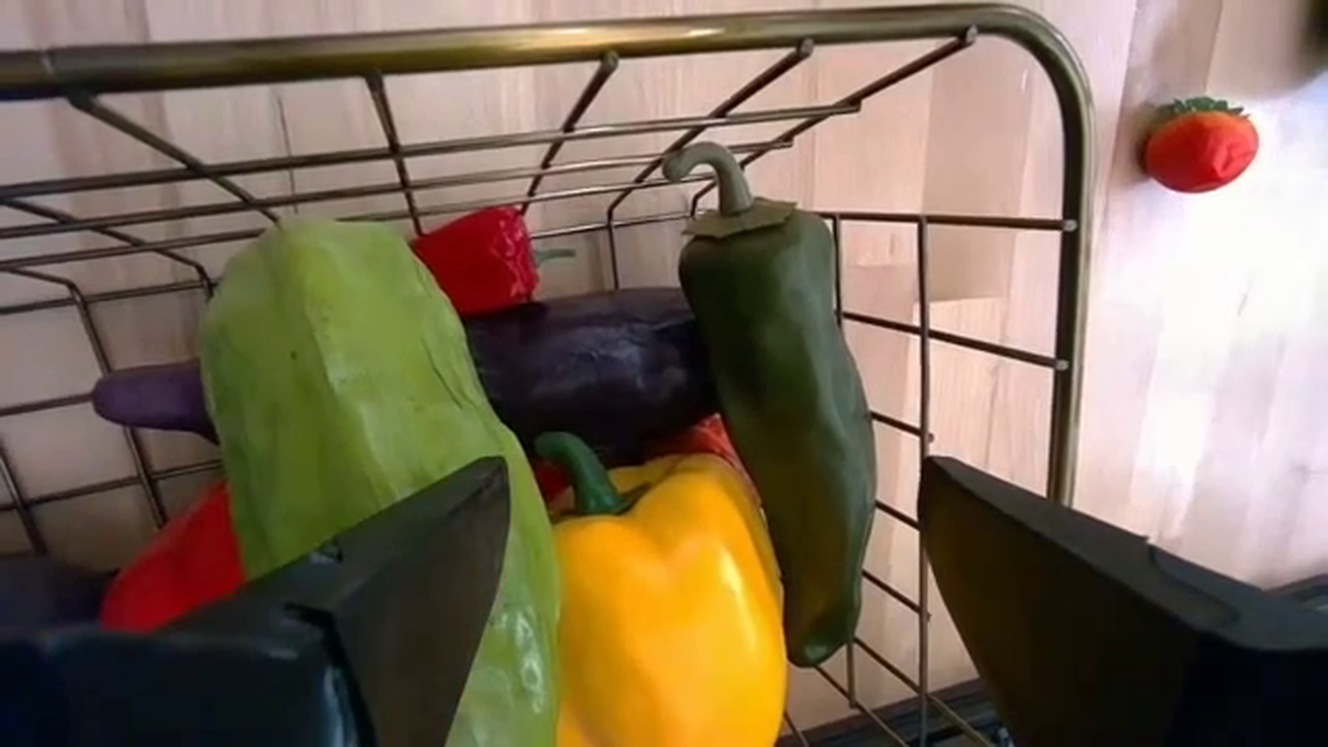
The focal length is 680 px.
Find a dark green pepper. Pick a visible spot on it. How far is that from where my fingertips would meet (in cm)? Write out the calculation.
Where the fingertips would meet: at (727, 487), depth ≈ 10.9 cm
Dark green pepper: at (758, 256), depth ≈ 14.8 cm
Ahead = object depth − fingertip depth = 14.8 − 10.9 = 3.9 cm
Right of the fingertips ≈ 1.1 cm
Down from the fingertips ≈ -4.4 cm
Straight-line distance = √(ahead² + right² + down²) = √(3.9² + 1.1² + (-4.4)²) = 6.0 cm
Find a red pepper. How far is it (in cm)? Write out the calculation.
Location: (482, 260)
Edge pixels: (473, 212), (514, 303)
Size in pixels = √((514 − 473)² + (303 − 212)²) = 100 px
Real size ≈ 2.6 cm
Distance = focal length × real size / size in pixels = 680 × 2.6 / 100 = 17.7 cm
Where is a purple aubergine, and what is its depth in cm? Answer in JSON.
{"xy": [592, 370], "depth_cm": 18.2}
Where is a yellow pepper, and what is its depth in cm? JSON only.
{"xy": [671, 633], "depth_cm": 14.4}
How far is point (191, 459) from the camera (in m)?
0.195
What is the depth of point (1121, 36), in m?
0.265
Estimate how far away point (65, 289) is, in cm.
17.5
